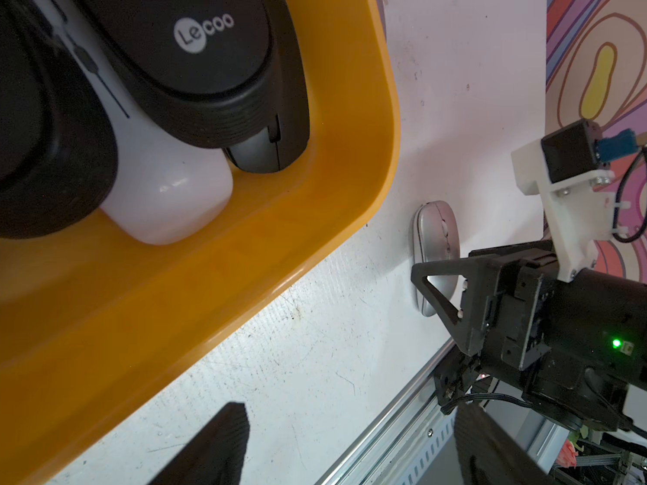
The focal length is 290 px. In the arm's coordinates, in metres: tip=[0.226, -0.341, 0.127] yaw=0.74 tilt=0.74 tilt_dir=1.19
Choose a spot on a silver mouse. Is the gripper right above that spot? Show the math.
Silver mouse: at (435, 237)
Going straight down, the gripper lands at: (233, 317)
Error right in the image: about 0.178 m
Error up in the image: about 0.035 m
Image right, in the arm's axes = (cos(yaw), sin(yaw)) = (cos(0.74), sin(0.74)) = (0.738, 0.674)
Image up, in the arm's axes = (-sin(yaw), cos(yaw)) = (-0.674, 0.738)
Move = error right * image right + error up * image up = 0.178 * (0.738, 0.674) + 0.035 * (-0.674, 0.738) = (0.108, 0.146) m
Goal = tip + move = (0.226, -0.341) + (0.108, 0.146) = (0.334, -0.195) m
Length of the move = sqrt(0.108^2 + 0.146^2) = 0.182 m
Lined up (within 0.02 m)? 0.182 >= 0.02, so no
